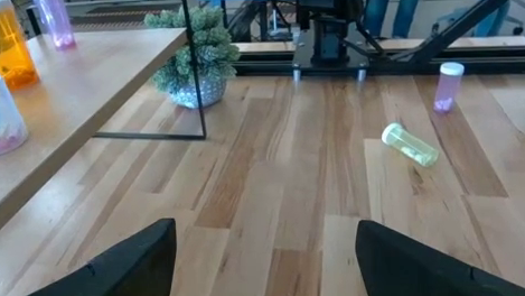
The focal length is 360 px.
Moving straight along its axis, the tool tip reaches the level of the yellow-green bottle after 30 centimetres.
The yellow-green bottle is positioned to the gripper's right.
